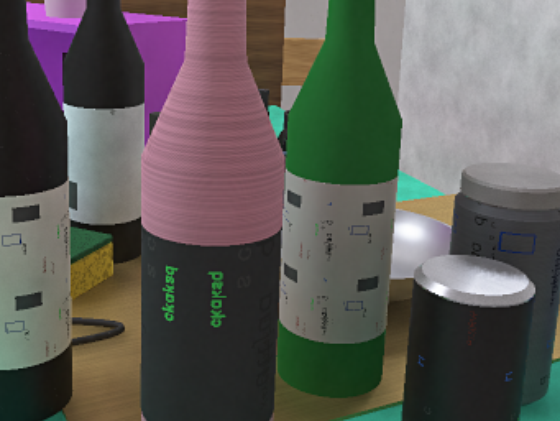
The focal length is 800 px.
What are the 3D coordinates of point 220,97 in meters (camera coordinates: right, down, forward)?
(-0.029, -0.055, 0.390)

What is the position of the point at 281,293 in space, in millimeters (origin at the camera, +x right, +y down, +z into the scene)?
(1, 57, 566)

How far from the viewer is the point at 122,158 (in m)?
0.73

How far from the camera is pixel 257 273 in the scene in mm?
412

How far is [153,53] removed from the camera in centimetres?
87.5

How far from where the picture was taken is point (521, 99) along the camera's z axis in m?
1.33

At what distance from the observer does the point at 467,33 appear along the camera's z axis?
1.45 meters

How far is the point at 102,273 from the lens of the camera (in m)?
0.71

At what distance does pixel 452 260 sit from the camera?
1.579 ft

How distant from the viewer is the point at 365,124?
0.50m

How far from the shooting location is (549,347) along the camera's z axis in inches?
21.74

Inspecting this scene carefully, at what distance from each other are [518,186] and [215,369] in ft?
0.75

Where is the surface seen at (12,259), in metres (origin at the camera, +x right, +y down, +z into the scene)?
(-0.158, 0.029, 0.468)

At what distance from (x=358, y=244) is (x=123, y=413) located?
0.19m
